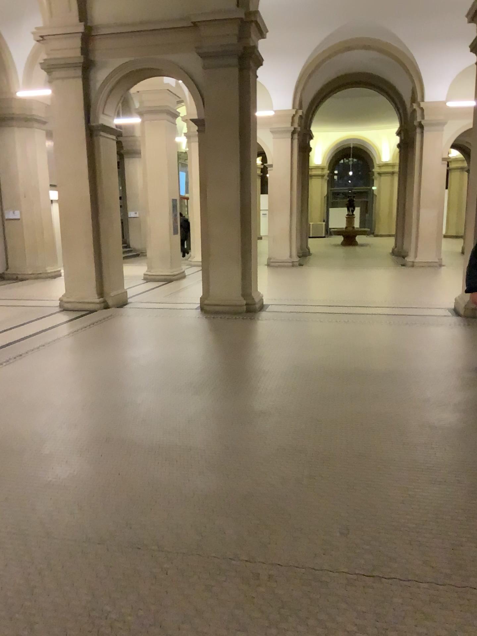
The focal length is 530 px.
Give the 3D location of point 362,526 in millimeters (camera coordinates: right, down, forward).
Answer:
(664, 1144, 2803)

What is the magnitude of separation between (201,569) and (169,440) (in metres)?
1.49

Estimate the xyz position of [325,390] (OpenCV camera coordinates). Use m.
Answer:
(0.81, 0.73, 4.89)

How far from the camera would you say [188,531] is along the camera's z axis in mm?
2783

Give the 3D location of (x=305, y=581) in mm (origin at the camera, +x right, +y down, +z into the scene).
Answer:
(309, 1225, 2395)

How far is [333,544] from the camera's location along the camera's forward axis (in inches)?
105

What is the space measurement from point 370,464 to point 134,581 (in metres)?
1.74

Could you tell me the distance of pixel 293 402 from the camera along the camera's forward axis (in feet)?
15.2

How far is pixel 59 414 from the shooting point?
14.5 ft

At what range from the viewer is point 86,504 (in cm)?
305

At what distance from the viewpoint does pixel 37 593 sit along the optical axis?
233 cm

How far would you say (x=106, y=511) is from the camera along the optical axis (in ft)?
9.75

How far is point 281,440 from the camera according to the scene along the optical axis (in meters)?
3.89

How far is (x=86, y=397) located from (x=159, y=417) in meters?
0.86

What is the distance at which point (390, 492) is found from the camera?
3141mm

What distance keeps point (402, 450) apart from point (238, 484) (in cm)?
122
